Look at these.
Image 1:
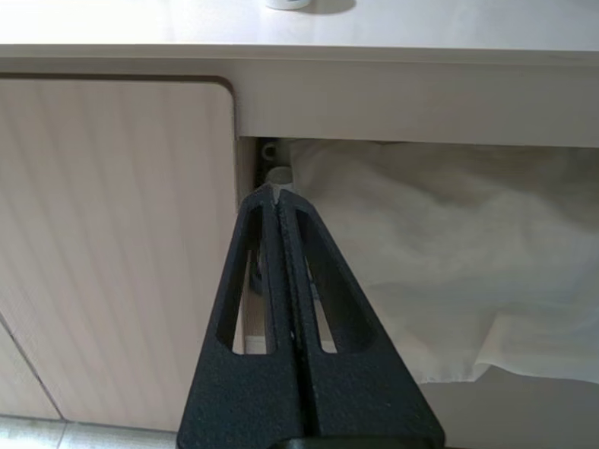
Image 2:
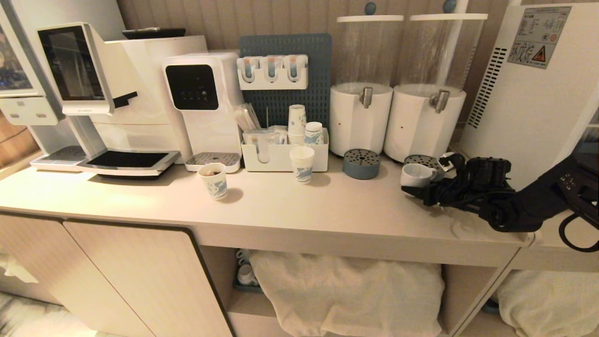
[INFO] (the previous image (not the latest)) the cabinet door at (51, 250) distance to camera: 65cm.
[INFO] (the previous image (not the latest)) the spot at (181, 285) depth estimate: 69cm.
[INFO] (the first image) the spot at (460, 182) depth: 79cm.
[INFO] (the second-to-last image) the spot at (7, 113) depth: 50cm.
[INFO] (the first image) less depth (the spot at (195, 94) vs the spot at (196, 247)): The spot at (195, 94).
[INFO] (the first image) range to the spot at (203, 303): 71cm.
